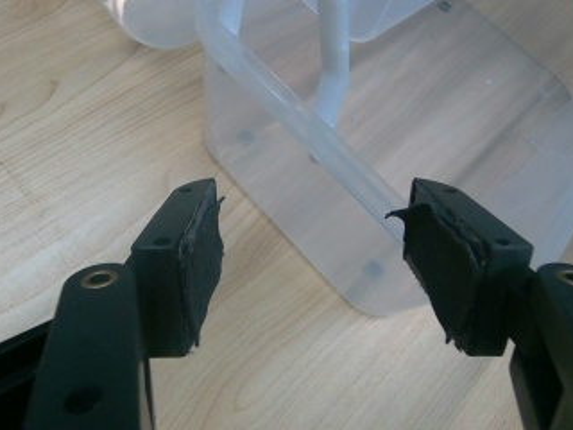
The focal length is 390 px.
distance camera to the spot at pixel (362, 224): 17.4 centimeters.
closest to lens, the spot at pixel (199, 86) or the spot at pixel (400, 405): The spot at pixel (400, 405).
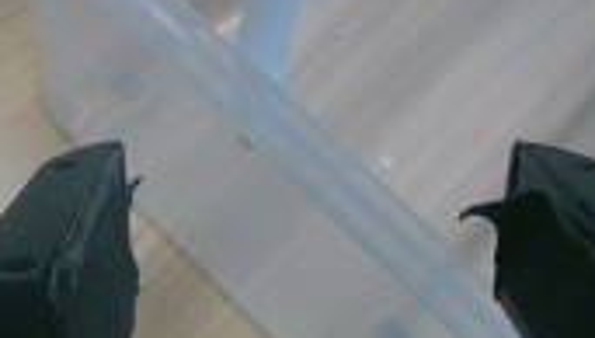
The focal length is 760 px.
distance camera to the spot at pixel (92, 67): 19.9 centimeters.
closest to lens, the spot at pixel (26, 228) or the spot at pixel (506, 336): The spot at pixel (26, 228).
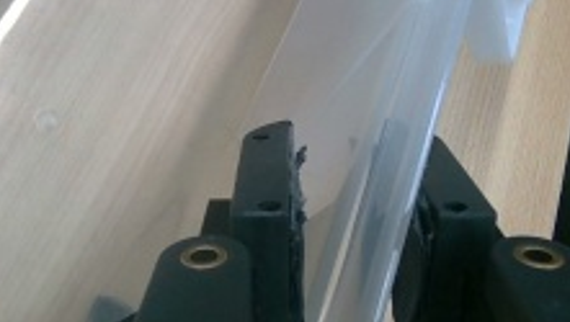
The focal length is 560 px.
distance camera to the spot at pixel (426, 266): 8.4 centimeters.
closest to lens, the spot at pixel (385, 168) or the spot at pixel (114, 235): The spot at pixel (385, 168).
